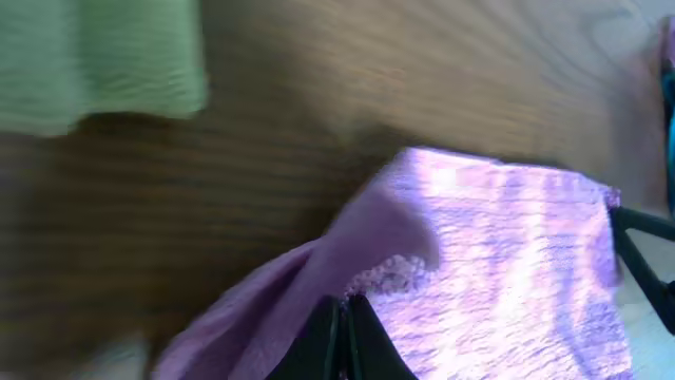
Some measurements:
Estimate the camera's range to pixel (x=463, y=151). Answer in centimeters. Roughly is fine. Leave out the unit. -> 18
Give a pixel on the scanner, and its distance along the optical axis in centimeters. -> no scanner visible
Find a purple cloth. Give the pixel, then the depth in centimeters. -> (x=496, y=253), 18 centimetres
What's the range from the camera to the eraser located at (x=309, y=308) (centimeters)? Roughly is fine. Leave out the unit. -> eraser not visible
